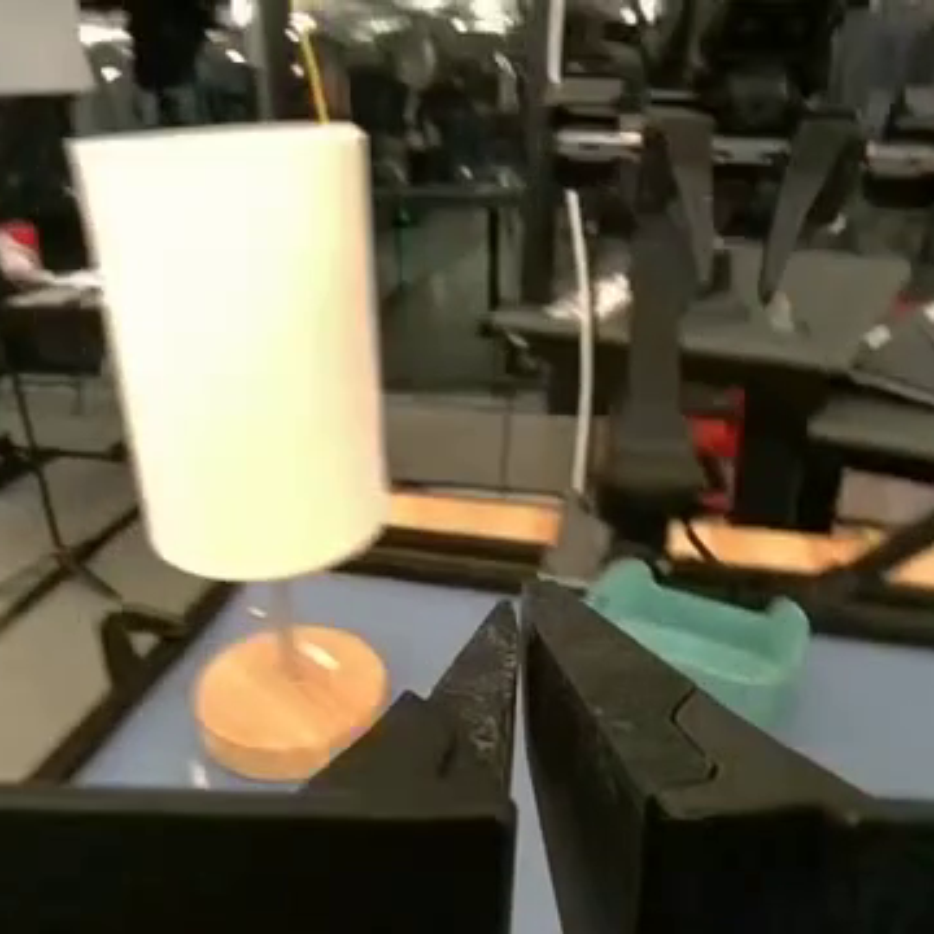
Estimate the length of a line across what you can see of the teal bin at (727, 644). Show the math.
Physical size ≈ 16.9 cm
Edges: (619, 560), (796, 678)
Size in pixels = √((796 − 619)² + (678 − 560)²) = 213 px
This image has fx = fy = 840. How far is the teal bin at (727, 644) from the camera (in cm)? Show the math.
Distance = focal length × physical size ÷ size in pixels = 840 × 16.9 ÷ 213 = 66.6 cm
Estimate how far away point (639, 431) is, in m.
0.693
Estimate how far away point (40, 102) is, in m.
3.434
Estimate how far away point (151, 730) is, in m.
0.634
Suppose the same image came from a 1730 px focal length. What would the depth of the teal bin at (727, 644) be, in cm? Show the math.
Distance = focal length × physical size ÷ size in pixels = 1730 × 16.9 ÷ 213 = 137.3 cm
